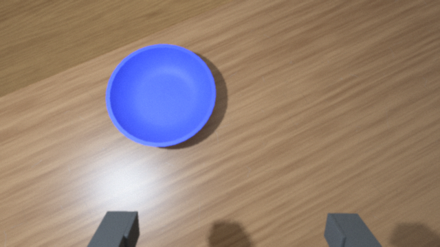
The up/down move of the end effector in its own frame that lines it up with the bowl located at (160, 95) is 3.2 cm up.
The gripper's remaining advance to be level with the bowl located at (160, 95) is 12.4 cm.
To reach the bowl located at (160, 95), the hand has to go left.
